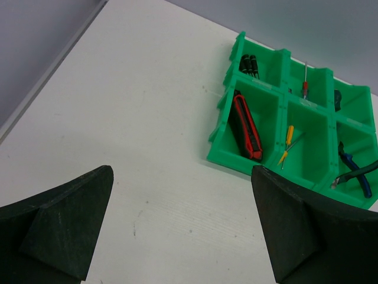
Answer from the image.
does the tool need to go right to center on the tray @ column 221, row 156 Yes.
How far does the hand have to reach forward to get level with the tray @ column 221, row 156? Around 0.176 meters.
